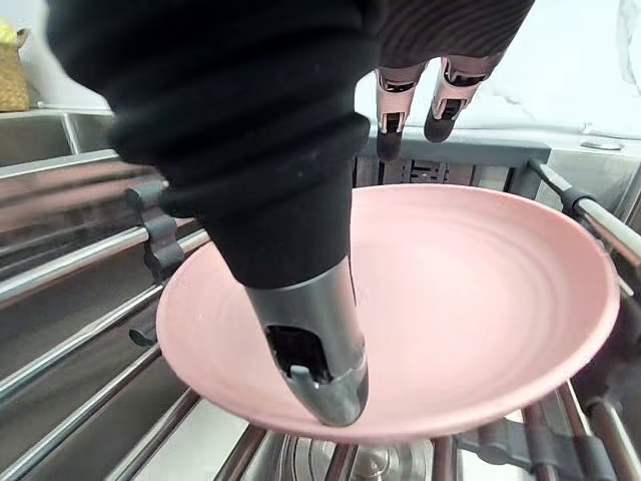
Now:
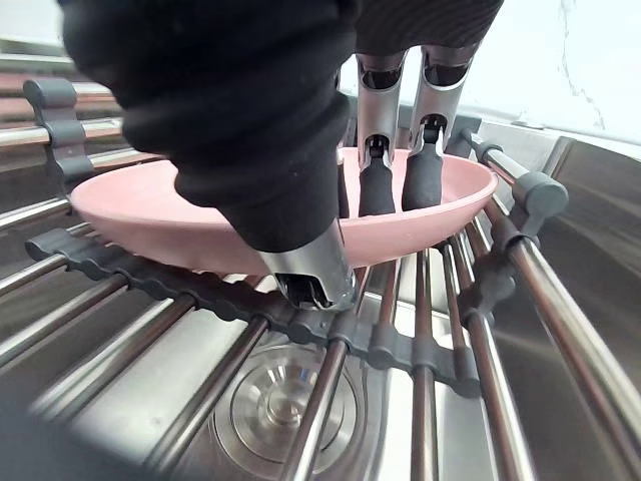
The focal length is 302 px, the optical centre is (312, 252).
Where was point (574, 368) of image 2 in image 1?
on the gripper
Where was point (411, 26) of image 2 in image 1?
on the gripper
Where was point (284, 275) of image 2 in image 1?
on the gripper
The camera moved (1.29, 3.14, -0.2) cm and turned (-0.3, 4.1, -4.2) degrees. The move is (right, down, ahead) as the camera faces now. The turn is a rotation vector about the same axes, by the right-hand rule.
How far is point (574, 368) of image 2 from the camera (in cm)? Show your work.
Match in image 1: it moves with the camera, so can't triangulate
Depth by eye ≈ 5.2 cm
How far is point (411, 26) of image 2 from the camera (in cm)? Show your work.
Match in image 1: it moves with the camera, so can't triangulate
Depth by eye ≈ 5.5 cm
